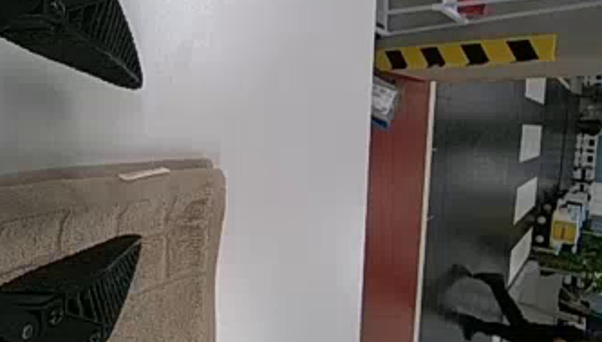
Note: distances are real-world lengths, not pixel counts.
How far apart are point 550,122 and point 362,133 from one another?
9.036 meters

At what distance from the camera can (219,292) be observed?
291mm

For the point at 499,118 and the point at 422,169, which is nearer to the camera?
the point at 422,169

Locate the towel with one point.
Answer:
(174, 281)

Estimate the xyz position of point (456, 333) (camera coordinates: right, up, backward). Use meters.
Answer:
(1.536, -1.611, -3.958)

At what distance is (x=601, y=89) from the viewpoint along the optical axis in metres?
12.022

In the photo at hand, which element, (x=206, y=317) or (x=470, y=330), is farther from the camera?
(x=470, y=330)

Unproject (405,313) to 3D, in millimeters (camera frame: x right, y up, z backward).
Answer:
(762, -1042, -2907)

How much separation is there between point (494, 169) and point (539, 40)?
3286 millimetres

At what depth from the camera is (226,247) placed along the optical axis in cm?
29.1

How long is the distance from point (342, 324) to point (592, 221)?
14.473 metres

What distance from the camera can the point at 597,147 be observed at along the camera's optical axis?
1220.5cm

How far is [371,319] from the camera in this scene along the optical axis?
8.218ft

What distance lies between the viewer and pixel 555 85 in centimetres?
813.2

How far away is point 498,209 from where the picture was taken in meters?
4.900

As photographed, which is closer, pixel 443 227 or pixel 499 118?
pixel 443 227

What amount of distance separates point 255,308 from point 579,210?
9123mm

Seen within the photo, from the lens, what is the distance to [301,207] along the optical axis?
0.352 meters
